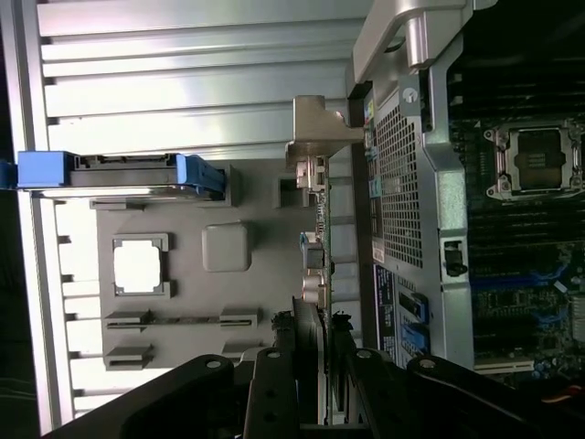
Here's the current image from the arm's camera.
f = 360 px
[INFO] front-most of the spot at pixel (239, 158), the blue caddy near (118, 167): The blue caddy near (118, 167).
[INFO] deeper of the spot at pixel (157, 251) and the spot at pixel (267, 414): The spot at pixel (157, 251).
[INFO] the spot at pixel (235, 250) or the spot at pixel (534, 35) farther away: The spot at pixel (534, 35).
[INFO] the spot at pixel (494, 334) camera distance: 35.3 centimeters.
